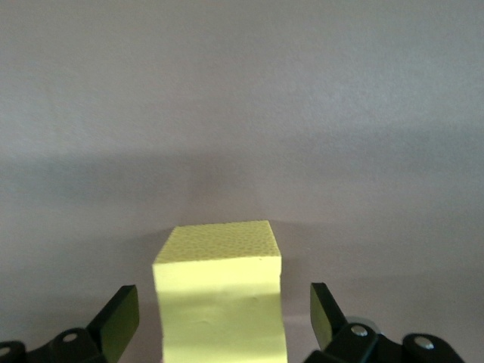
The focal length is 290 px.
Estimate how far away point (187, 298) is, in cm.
13.0
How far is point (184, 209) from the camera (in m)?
0.189
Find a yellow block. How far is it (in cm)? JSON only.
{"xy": [217, 271], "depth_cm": 12.9}
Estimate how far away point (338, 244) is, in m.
0.197
